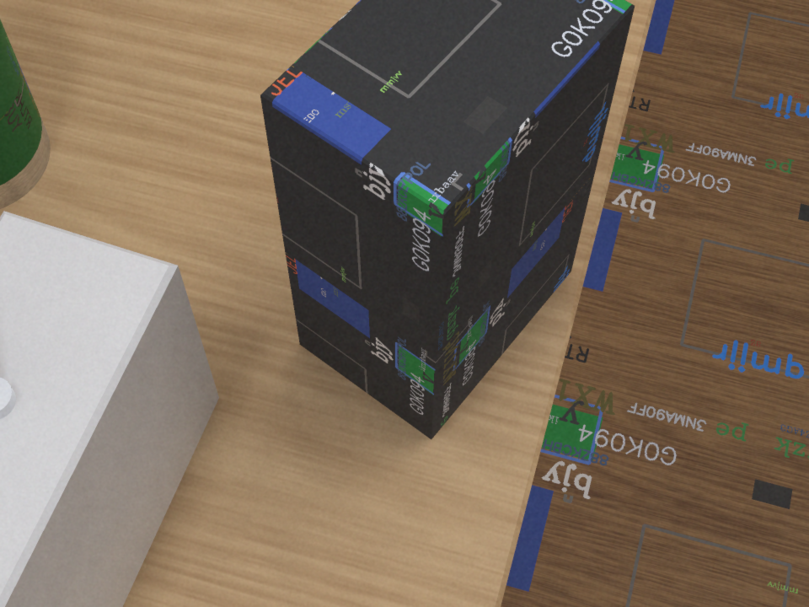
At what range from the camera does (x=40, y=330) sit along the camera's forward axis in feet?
1.281

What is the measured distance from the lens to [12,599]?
35.4 cm

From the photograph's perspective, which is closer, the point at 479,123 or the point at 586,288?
the point at 479,123

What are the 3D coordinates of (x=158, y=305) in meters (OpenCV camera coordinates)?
(-0.079, 0.001, 0.397)

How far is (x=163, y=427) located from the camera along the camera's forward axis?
0.440 metres

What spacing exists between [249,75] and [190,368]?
181 millimetres

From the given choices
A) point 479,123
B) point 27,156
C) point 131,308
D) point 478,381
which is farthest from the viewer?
point 27,156

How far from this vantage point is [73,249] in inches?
15.93

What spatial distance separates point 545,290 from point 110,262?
184mm

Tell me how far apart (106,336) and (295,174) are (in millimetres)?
78

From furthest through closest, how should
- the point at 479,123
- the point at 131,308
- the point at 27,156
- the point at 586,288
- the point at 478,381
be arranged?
the point at 586,288
the point at 27,156
the point at 478,381
the point at 131,308
the point at 479,123

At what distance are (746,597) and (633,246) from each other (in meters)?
0.463

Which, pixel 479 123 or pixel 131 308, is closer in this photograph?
pixel 479 123

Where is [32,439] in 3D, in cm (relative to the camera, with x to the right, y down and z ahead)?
(-11.2, 4.1, 37.3)

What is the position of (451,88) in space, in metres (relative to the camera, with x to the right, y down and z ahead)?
(0.014, -0.063, 0.366)

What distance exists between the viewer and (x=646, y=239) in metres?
1.601

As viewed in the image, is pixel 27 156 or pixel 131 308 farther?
pixel 27 156

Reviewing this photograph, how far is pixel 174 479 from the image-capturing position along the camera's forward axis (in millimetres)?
470

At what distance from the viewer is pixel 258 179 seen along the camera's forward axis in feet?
1.800

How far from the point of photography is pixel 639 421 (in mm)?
1478

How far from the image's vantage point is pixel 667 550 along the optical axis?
4.602 ft

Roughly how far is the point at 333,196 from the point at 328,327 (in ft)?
0.322

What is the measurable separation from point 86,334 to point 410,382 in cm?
12.4
